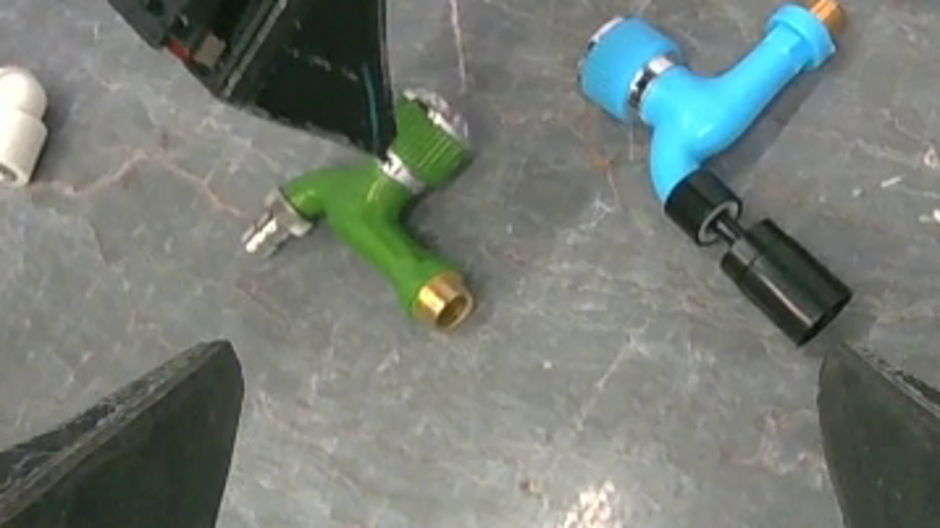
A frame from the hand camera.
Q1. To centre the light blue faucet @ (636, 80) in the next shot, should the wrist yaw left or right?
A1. right

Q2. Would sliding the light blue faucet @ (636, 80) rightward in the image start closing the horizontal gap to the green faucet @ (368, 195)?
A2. no

